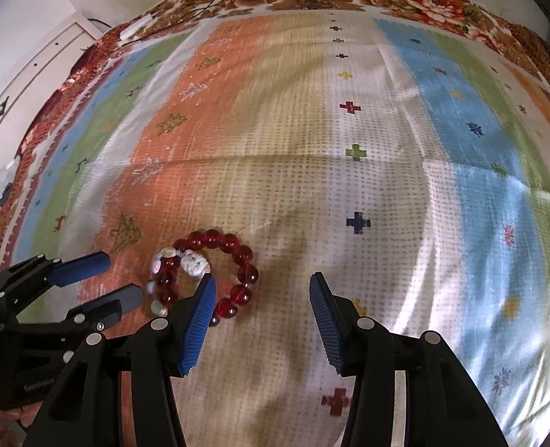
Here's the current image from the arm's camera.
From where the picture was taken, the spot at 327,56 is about 9 inches away.
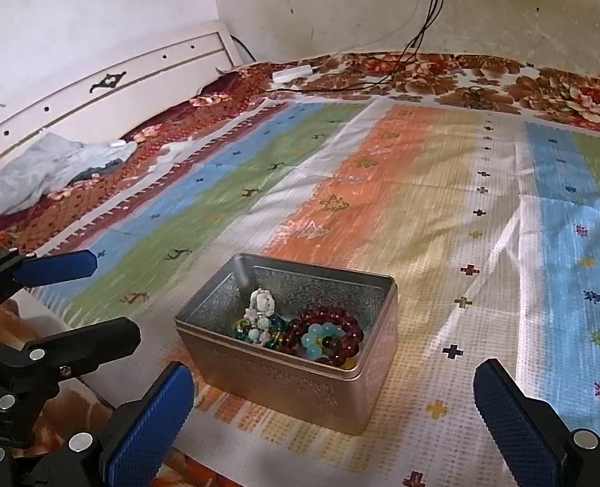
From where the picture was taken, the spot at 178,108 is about 43 inches away.
